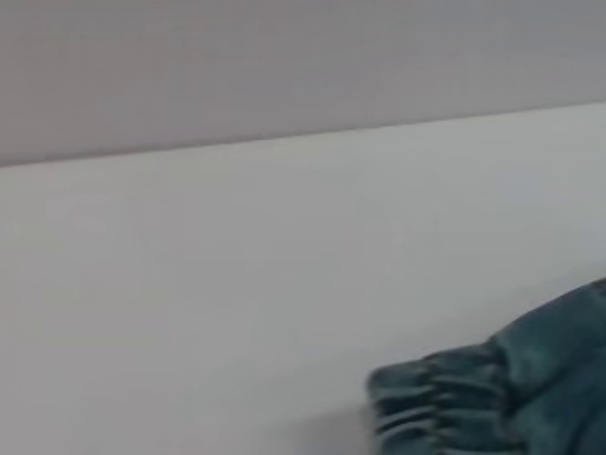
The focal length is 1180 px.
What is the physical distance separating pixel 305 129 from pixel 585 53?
0.361ft

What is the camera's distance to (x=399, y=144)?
1.495 feet

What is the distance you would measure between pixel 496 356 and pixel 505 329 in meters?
0.013

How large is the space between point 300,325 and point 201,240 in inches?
2.15

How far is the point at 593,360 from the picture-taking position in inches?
13.68

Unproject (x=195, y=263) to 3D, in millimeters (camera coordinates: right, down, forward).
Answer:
(-37, 12, 411)

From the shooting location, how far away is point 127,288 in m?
0.402

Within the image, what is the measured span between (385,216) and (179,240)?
0.240 ft

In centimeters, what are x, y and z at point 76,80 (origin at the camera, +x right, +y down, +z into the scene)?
(-7.9, -5.1, 43.0)

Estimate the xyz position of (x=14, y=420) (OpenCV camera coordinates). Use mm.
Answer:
(-86, 58, 363)

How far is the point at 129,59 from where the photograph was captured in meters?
0.427

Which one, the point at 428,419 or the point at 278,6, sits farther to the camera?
the point at 278,6

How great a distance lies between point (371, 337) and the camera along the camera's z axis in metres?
0.381

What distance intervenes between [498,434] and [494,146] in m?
0.154

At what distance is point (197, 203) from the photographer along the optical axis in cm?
43.4

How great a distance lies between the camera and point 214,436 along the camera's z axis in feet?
1.161

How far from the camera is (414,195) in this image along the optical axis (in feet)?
1.418

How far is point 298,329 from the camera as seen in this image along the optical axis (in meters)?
0.385

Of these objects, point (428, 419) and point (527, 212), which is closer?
point (428, 419)

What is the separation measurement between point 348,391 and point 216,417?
0.135 ft
